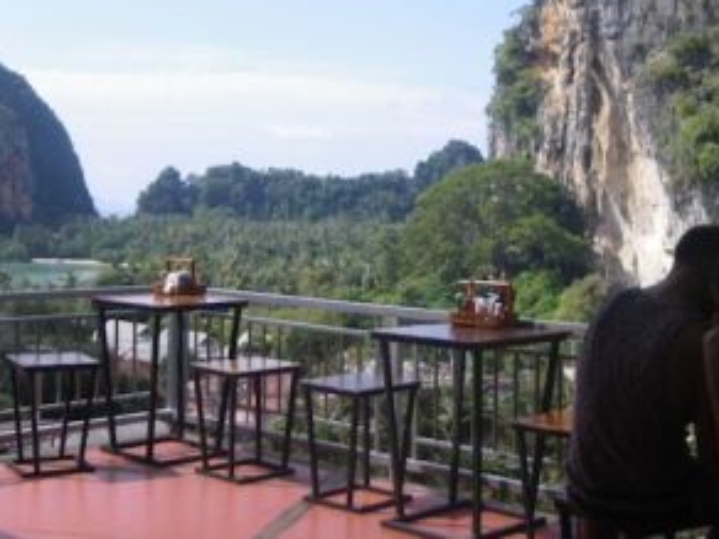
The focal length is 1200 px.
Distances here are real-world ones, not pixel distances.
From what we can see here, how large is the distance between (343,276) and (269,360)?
5103cm

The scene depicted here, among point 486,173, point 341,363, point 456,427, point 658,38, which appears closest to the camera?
point 456,427

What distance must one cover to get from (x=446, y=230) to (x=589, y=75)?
9.25m

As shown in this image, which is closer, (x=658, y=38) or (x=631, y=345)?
(x=631, y=345)

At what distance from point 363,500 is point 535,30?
173 ft

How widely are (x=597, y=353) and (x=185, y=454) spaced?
392cm

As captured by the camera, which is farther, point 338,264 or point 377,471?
point 338,264

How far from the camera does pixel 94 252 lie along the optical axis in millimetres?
72539

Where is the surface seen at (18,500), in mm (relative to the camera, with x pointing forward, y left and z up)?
(5683, 1542, -1050)

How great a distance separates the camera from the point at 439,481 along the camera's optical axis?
21.0 ft

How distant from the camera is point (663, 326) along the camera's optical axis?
3025mm

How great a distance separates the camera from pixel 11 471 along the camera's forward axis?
625 centimetres

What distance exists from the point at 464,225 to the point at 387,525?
4793 centimetres

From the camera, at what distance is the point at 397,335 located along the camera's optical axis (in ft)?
16.4

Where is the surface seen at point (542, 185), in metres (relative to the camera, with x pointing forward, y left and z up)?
(51.74, -7.98, 3.64)

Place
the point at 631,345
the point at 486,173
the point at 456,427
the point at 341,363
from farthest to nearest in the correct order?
the point at 486,173 → the point at 341,363 → the point at 456,427 → the point at 631,345

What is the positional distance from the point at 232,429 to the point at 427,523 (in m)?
1.31

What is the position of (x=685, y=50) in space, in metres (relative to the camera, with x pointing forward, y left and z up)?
(42.60, -11.84, 7.95)

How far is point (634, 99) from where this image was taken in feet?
150

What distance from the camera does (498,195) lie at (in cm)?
5196

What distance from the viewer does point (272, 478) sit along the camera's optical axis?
19.9ft

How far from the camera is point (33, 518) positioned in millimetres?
5376

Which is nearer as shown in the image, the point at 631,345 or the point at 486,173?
the point at 631,345
